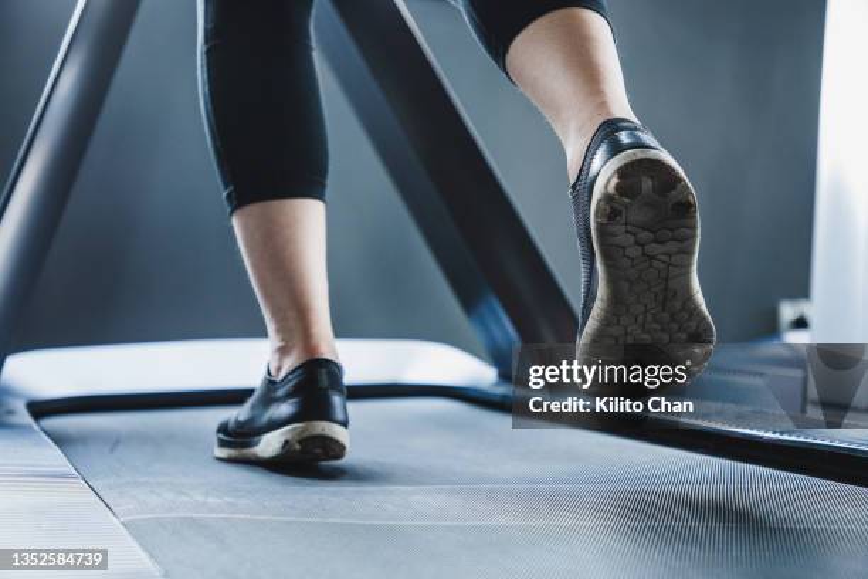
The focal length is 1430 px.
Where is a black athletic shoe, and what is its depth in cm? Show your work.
Pixel: (638, 256)
Edges: (619, 119), (647, 392)
Size in the image = sqrt((647 - 619)^2 + (392 - 119)^2) = 274 px
Physical size ≈ 25.0 cm
Depth = focal length * physical size / size in the image = 1430 * 25.0 / 274 = 130.5 cm
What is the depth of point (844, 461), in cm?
149.4
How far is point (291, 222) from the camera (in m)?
1.564
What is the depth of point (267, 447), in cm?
156.3
